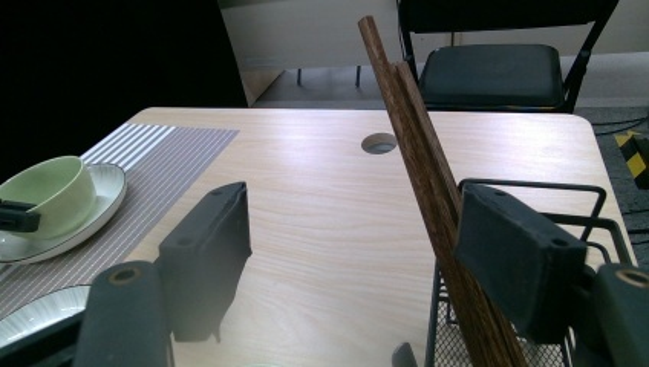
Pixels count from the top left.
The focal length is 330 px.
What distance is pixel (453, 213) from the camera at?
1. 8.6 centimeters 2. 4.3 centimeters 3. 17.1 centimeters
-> 3.
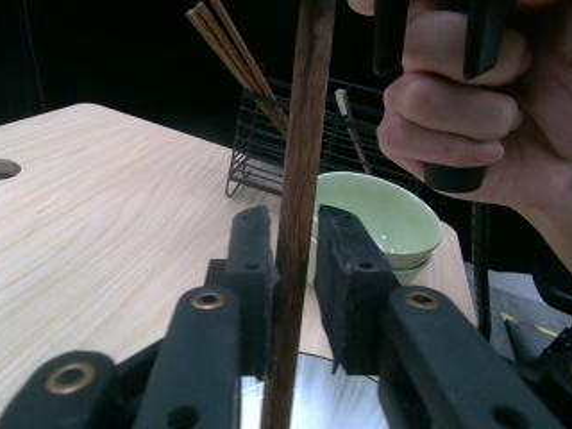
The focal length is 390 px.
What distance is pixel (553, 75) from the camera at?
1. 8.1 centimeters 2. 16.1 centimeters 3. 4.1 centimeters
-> 2.
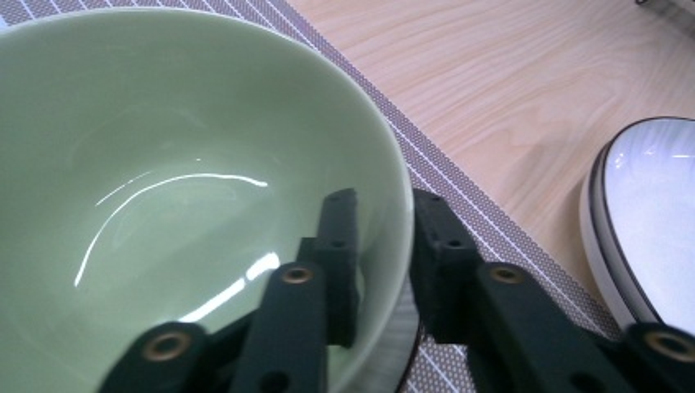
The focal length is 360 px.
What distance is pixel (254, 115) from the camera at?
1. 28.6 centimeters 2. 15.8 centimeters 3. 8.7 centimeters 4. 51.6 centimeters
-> 2.
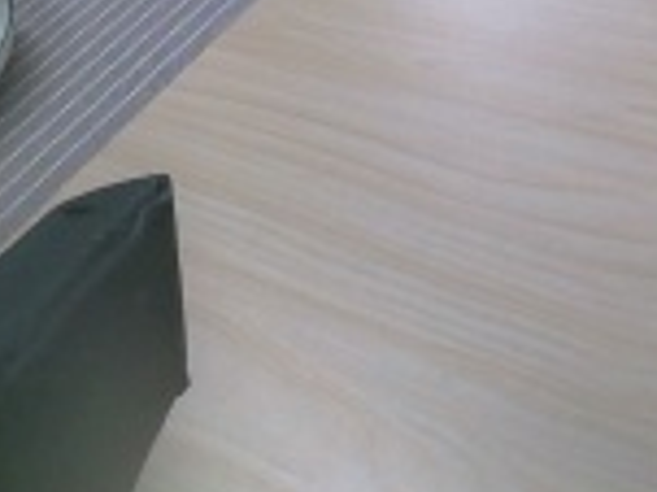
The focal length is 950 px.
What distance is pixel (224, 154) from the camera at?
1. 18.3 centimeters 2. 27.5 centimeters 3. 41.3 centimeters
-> 3.
